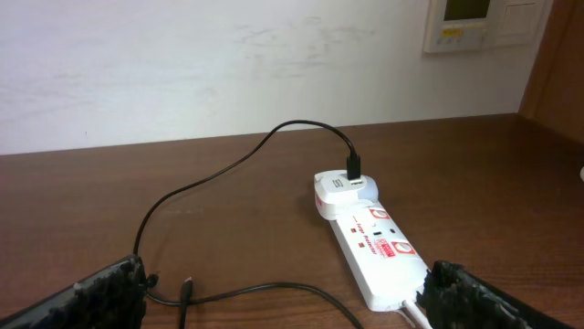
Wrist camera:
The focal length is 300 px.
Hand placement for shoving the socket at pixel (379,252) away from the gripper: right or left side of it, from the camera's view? left
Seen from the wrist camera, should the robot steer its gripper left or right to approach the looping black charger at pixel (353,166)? right
